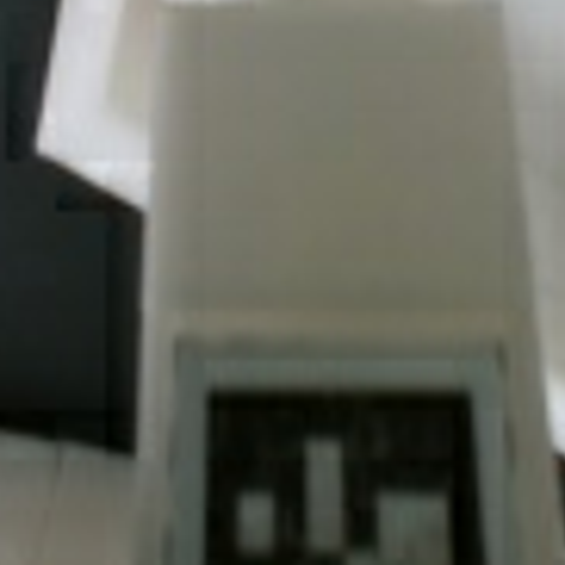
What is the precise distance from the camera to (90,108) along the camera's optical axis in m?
0.12

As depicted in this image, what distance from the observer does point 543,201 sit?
14.6 cm

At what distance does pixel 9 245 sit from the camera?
165 mm

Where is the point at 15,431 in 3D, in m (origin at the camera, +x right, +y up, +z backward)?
(-0.050, -0.016, -0.183)

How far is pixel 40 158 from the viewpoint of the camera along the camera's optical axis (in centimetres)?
15.7

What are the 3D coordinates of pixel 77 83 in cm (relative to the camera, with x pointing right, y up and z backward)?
(-2.4, 1.3, -11.4)

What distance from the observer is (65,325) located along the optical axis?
0.17 metres

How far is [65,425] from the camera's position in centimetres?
18.2

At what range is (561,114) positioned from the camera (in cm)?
14.6

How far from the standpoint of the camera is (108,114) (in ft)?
0.38

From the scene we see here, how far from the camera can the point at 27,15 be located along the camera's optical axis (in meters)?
0.15
